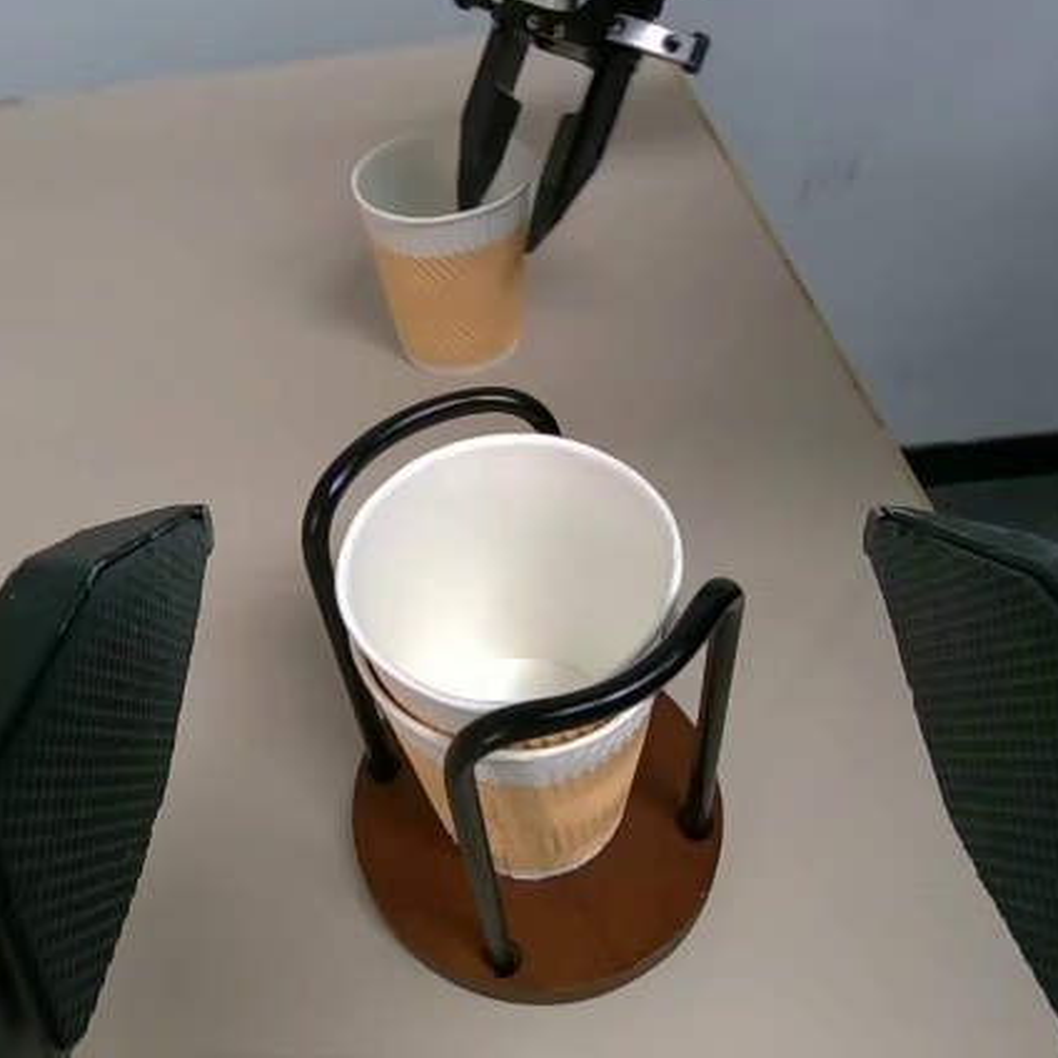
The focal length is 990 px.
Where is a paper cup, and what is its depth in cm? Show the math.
Pixel: (447, 260)
Opposite edges: (428, 369), (446, 130)
Span in the image = √((446 - 428)² + (369 - 130)²) = 240 px
Real span ≈ 9.8 cm
Distance = focal length · real span / span in the image = 990 · 9.8 / 240 = 40.4 cm
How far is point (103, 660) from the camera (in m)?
0.075
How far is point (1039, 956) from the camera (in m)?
0.075
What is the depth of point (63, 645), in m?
0.070
